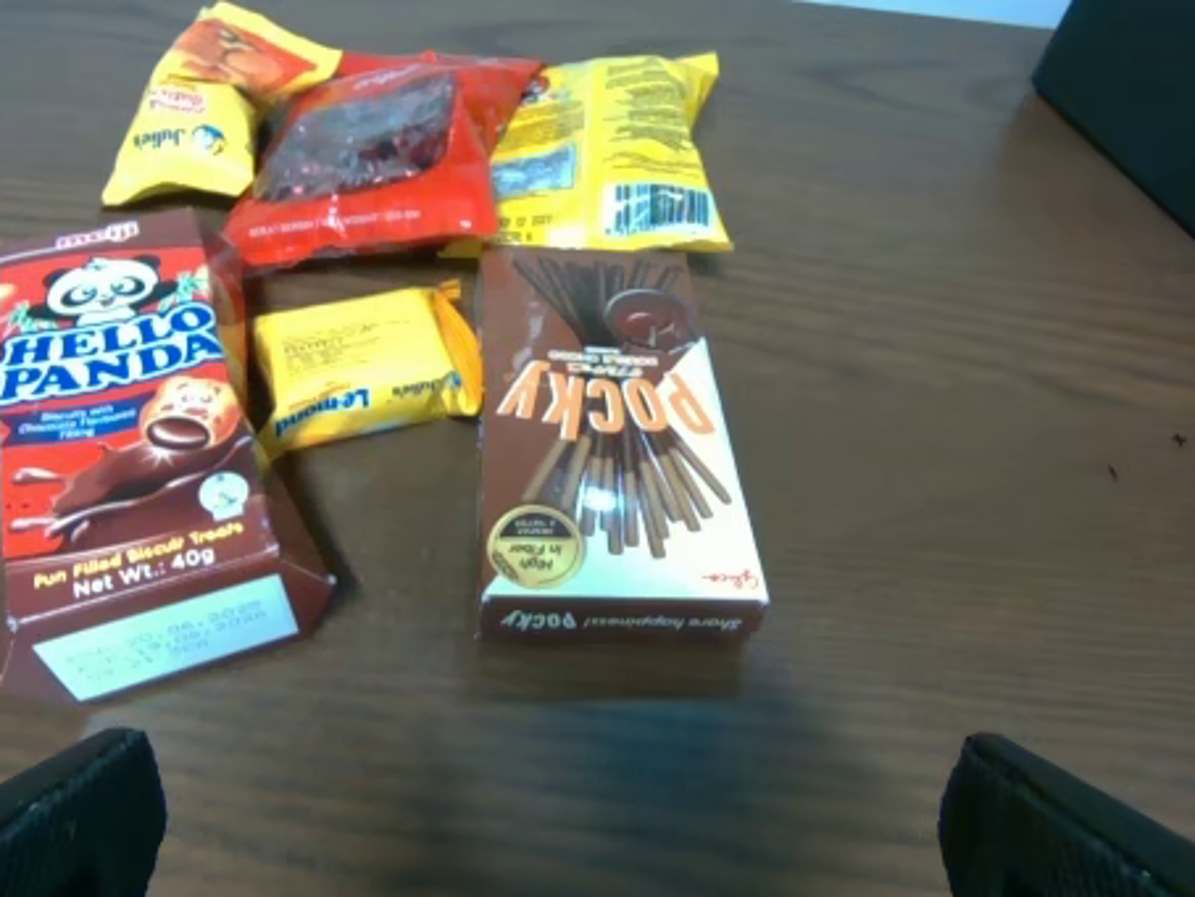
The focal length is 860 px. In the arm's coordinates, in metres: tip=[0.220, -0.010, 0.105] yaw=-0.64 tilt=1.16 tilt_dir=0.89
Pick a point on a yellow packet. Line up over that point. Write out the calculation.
Yellow packet: pixel (367, 359)
Going straight down, the gripper lands: below the picture
Offset right in the picture ≈ -0.048 m
Offset up in the picture ≈ 0.163 m
Picture right, in the arm's axes = (cos(yaw), sin(yaw)) = (cos(-0.64), sin(-0.64)) = (0.802, -0.597)
Picture up, in the arm's axes = (-sin(yaw), cos(yaw)) = (0.597, 0.802)
Move = offset right × picture right + offset up × picture up = -0.048 × (0.802, -0.597) + 0.163 × (0.597, 0.802) = (0.059, 0.159) m
Target = tip + move = (0.220, -0.010) + (0.059, 0.159) = (0.279, 0.149) m
Distance to move = √(0.059² + 0.159²) = 0.170 m
Lined up before moving (within 0.02 m)? 0.170 ≥ 0.02, so no
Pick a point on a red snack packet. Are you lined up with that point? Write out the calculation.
Red snack packet: pixel (372, 185)
Going straight down, the gripper lands: below the picture
Offset right in the picture ≈ -0.057 m
Offset up in the picture ≈ 0.242 m
Picture right, in the arm's axes = (cos(yaw), sin(yaw)) = (cos(-0.64), sin(-0.64)) = (0.802, -0.597)
Picture up, in the arm's axes = (-sin(yaw), cos(yaw)) = (0.597, 0.802)
Move = offset right × picture right + offset up × picture up = -0.057 × (0.802, -0.597) + 0.242 × (0.597, 0.802) = (0.099, 0.228) m
Target = tip + move = (0.220, -0.010) + (0.099, 0.228) = (0.319, 0.218) m
Distance to move = √(0.099² + 0.228²) = 0.249 m
Lined up (within 0.02 m)? 0.249 ≥ 0.02, so no
